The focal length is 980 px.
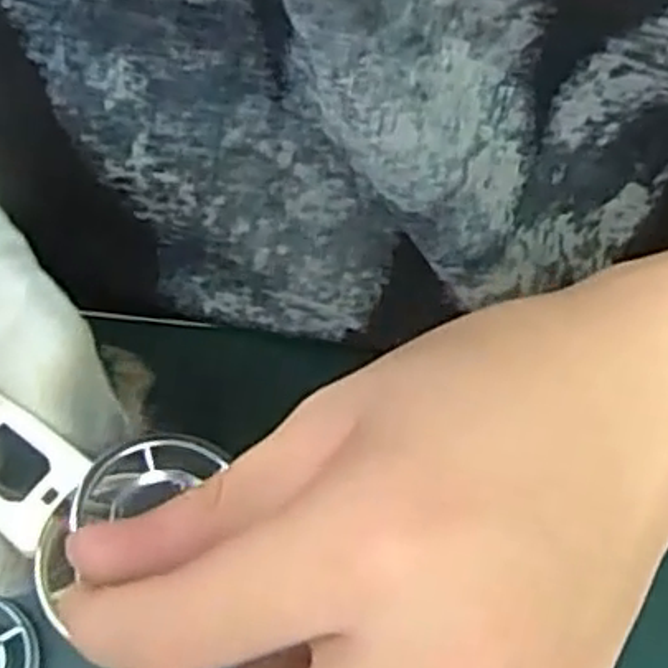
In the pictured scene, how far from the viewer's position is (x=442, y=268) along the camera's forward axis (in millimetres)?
262

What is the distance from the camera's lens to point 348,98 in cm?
21.6

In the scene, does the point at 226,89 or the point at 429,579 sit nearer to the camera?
the point at 429,579

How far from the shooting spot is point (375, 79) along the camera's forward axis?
21.3 cm

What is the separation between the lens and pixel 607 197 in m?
0.279

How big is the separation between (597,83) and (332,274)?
0.089 meters

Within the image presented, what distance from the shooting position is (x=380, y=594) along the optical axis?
155 millimetres

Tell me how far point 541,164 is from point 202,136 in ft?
0.294

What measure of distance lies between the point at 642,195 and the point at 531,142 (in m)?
0.047

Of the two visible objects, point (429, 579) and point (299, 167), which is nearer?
point (429, 579)

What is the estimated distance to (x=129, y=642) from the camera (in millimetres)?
168

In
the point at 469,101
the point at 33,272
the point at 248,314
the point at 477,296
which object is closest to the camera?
the point at 33,272

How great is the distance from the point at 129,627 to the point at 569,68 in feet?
0.537

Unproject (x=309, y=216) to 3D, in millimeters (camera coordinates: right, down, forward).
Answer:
(-7, -32, 277)

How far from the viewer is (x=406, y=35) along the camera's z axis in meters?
0.216

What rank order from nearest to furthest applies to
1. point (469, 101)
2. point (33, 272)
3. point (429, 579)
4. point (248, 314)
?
1. point (429, 579)
2. point (33, 272)
3. point (469, 101)
4. point (248, 314)

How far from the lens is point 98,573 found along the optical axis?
180mm

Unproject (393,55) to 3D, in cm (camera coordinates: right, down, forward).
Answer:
(1.3, -5.9, 21.4)

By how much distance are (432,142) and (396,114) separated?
0.046ft

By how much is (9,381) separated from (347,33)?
10.2 cm

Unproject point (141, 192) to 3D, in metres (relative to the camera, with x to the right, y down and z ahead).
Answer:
(-0.053, -0.039, 0.274)

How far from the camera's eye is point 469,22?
22.3 cm

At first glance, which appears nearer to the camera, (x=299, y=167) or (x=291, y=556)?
(x=291, y=556)
